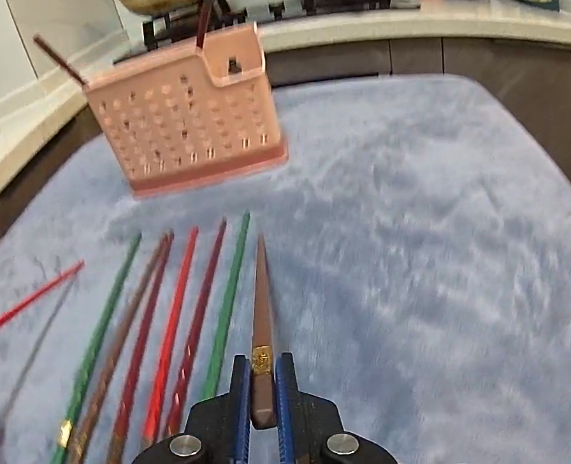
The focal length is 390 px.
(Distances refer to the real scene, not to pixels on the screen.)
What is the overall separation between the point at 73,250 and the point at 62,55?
824mm

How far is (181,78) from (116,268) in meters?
0.191

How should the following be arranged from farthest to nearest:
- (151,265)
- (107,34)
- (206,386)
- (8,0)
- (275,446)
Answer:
(107,34) → (8,0) → (151,265) → (206,386) → (275,446)

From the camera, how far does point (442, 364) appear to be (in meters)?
0.206

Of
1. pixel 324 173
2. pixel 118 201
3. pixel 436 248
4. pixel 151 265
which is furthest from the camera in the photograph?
pixel 118 201

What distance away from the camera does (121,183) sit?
1.566 feet

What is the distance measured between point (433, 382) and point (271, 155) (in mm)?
288

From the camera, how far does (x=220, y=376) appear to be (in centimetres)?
23.3

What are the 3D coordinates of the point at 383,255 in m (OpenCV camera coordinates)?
(0.072, 0.016, 0.285)

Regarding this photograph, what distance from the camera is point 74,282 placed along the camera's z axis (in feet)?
1.113

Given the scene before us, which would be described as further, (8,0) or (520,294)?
(8,0)

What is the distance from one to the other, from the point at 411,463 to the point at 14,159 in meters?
0.702

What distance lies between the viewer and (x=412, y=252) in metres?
0.281

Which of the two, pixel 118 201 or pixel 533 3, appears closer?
pixel 118 201

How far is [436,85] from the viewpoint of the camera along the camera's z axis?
526mm

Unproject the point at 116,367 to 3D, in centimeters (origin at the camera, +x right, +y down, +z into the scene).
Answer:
(-12.1, 9.5, 25.2)

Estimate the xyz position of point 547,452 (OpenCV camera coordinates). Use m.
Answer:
(0.141, 0.111, 0.150)

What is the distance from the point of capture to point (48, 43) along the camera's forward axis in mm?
825

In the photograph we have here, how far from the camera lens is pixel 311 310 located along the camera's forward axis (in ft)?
0.852

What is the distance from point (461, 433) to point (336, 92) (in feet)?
1.618

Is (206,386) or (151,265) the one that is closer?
(206,386)

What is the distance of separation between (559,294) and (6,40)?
1.129m

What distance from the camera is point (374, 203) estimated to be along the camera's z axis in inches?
13.14
